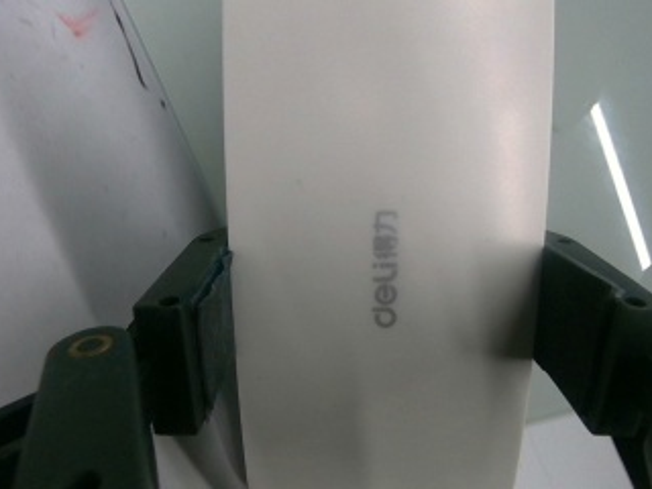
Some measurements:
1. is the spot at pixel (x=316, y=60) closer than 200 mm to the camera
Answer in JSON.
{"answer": true}
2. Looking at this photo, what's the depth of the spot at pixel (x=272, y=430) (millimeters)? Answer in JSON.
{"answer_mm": 99}
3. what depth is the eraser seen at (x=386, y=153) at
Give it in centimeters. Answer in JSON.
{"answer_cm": 8.7}
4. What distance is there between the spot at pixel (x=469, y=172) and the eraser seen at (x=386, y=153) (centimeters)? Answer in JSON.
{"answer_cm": 1.7}
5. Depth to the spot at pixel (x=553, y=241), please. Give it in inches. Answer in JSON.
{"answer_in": 3.6}
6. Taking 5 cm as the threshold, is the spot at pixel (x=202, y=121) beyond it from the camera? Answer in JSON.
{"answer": true}
